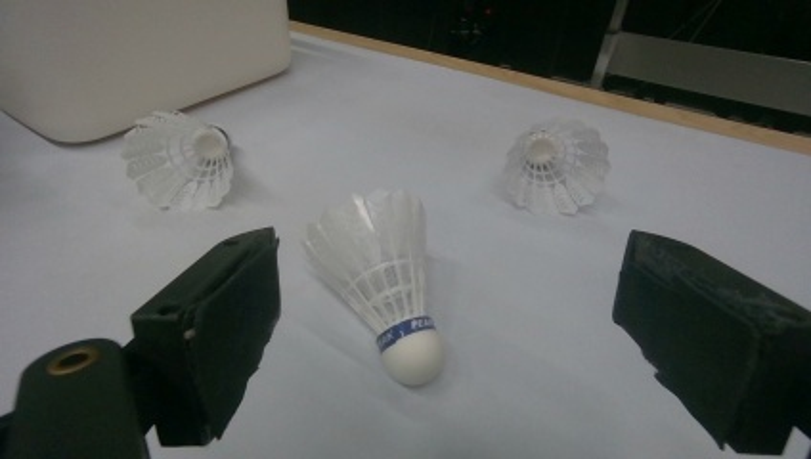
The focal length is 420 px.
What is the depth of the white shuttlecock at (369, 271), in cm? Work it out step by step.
Physical size ≈ 7.3 cm
Endpoints: (360, 198), (381, 355)
Size in the image = √((381 - 360)² + (355 - 198)²) = 158 px
Distance from the camera = focal length · physical size / size in the image = 420 · 7.3 / 158 = 19.4 cm
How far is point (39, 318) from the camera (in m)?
0.204
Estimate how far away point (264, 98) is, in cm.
40.3
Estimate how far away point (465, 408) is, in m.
0.180
